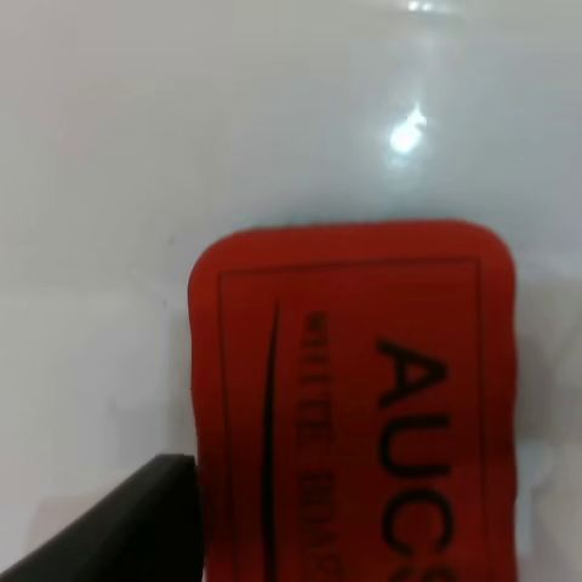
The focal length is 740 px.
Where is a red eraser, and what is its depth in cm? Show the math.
Location: (354, 363)
Edges: (194, 401), (513, 401)
Size in pixels = 513 - 194 = 319 px
True size ≈ 5.0 cm
Depth = focal length · true size / size in pixels = 740 · 5.0 / 319 = 11.6 cm
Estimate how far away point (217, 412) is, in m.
0.113
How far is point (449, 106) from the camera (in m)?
0.130
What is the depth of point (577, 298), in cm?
13.4
